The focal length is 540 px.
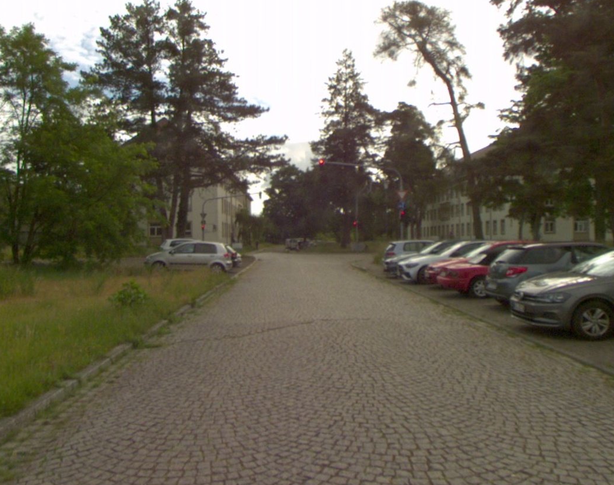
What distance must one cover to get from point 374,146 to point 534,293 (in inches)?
2397

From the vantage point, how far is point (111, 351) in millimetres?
7355

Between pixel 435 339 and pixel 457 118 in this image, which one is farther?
pixel 457 118

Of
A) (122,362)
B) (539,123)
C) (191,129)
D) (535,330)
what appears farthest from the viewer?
(191,129)

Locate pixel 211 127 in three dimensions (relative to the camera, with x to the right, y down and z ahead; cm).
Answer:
(-843, -992, 4619)

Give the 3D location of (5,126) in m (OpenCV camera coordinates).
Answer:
(-13.47, -5.16, 23.27)

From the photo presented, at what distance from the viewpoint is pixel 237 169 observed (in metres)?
40.8

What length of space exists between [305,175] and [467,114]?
40082 mm

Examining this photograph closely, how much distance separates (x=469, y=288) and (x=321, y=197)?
2143 inches

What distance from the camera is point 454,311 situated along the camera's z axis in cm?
1219

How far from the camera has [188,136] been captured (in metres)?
39.8

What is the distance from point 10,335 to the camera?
791cm

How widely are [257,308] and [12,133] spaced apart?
539 inches

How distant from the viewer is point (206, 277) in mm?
20016

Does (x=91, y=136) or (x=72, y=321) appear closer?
(x=72, y=321)

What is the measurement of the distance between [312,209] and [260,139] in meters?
35.4

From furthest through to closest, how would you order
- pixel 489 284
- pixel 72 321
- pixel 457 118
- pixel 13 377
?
pixel 457 118 → pixel 489 284 → pixel 72 321 → pixel 13 377

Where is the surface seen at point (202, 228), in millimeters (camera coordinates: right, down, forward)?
(-14346, -1864, 71325)

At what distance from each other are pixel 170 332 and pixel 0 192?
587 inches

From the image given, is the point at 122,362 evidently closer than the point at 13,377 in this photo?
No

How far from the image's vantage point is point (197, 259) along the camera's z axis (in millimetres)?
22538

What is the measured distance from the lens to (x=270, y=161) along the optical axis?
41.5 metres

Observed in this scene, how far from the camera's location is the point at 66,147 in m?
21.5
